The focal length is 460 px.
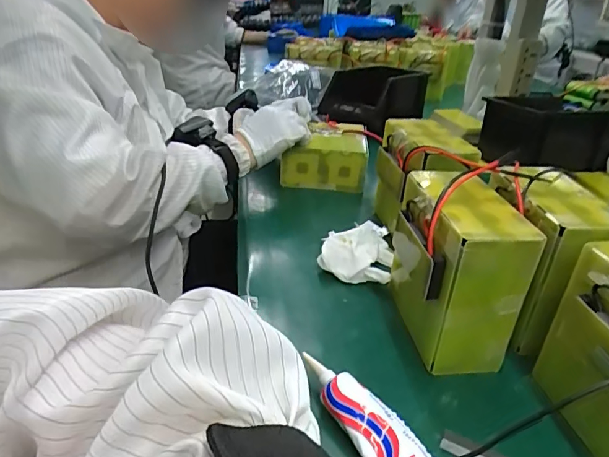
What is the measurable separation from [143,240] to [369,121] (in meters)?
0.649

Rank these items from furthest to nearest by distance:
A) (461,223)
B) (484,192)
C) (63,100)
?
(63,100) → (484,192) → (461,223)

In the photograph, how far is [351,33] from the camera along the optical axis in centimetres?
140.3

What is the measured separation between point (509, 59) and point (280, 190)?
0.652m

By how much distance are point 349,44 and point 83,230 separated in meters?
1.107

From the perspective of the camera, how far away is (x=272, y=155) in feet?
2.452

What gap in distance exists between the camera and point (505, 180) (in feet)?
1.597

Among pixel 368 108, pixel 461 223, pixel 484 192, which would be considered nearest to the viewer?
pixel 461 223

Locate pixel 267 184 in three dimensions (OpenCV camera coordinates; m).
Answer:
(-0.068, -0.082, 0.851)

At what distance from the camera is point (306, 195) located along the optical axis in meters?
0.810

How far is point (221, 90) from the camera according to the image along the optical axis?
2488 mm

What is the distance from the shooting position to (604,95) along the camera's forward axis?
1.360 meters

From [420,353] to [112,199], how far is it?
37.7cm

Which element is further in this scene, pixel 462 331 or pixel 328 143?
pixel 328 143

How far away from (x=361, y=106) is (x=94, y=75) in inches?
25.32

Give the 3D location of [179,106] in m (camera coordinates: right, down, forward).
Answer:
(-0.278, -0.273, 1.032)

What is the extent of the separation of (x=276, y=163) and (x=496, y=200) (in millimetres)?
440

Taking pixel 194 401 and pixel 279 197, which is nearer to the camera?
pixel 194 401

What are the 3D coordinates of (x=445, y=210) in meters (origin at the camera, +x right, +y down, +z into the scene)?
(0.123, -0.015, 0.394)

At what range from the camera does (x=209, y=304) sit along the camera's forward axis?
0.534ft

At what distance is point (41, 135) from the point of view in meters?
0.517

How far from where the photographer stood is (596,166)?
2.897 ft
